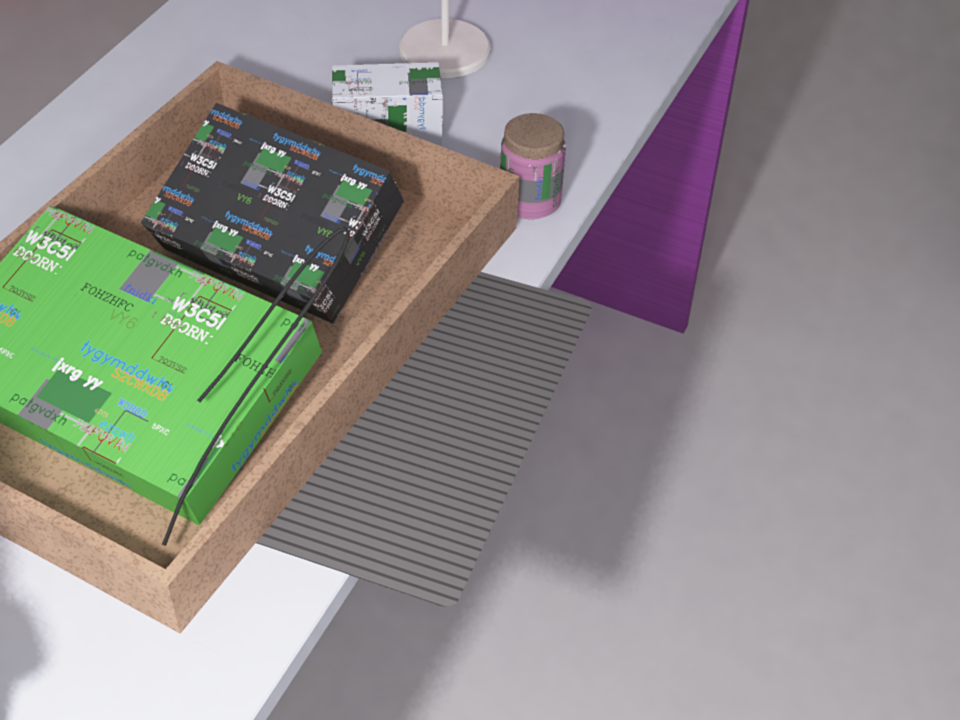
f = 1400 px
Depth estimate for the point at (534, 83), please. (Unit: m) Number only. 1.74
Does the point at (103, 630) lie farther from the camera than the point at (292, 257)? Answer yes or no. No.
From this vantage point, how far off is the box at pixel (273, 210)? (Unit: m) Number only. 1.43
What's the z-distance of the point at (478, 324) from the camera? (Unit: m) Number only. 1.45
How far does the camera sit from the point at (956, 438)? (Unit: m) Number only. 2.26
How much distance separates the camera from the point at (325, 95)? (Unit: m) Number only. 1.71
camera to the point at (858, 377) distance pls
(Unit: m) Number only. 2.35
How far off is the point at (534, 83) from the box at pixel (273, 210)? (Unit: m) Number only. 0.45
